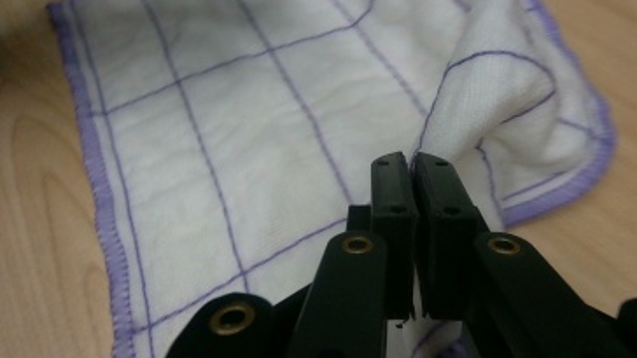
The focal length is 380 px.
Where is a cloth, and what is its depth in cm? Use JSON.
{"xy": [359, 60], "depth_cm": 18.5}
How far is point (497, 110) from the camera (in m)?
0.120
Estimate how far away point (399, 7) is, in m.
0.194
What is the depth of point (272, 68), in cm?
18.3
